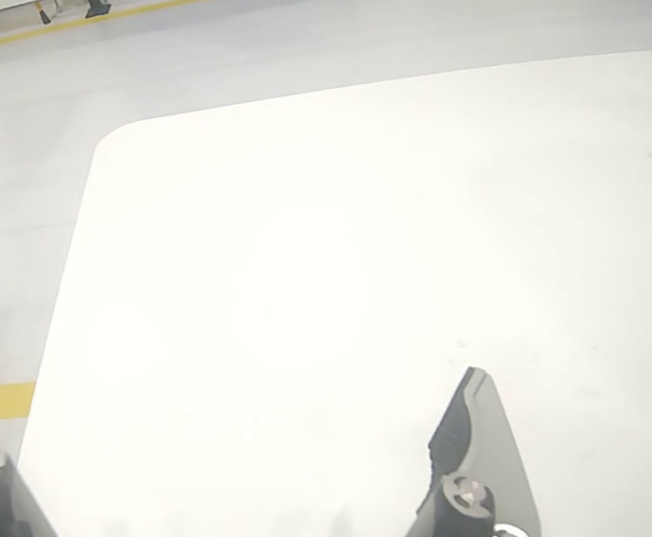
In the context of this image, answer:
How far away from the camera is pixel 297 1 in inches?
104.54

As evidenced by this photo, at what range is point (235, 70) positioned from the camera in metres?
2.202

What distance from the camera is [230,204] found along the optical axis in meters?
0.452

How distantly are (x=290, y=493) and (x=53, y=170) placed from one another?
6.323 feet

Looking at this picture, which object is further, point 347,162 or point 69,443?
point 347,162

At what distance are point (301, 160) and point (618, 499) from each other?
38.6 cm

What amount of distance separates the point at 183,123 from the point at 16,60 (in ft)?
9.018

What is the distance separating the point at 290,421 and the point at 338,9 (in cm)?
266.7

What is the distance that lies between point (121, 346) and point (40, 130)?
2.125m

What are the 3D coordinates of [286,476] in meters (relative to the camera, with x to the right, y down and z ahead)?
(-0.021, 0.125, 0.260)

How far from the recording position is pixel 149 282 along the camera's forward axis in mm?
381

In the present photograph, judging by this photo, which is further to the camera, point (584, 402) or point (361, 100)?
point (361, 100)

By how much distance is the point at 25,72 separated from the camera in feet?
7.866

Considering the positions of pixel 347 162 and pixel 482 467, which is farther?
pixel 347 162

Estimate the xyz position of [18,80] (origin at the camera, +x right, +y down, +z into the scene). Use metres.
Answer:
(-1.651, -1.052, 2.331)

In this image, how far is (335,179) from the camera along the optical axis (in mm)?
473

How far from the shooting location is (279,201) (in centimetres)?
45.2

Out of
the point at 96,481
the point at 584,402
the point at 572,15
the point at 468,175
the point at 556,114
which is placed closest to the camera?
the point at 96,481

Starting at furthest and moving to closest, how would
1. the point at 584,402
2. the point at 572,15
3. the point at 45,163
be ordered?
the point at 572,15 > the point at 45,163 > the point at 584,402

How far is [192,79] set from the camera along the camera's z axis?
217.3 centimetres

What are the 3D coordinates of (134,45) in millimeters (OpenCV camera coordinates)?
(-1020, -1209, 2474)

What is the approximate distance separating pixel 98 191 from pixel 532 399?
44.8cm

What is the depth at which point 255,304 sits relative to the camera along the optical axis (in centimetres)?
35.9
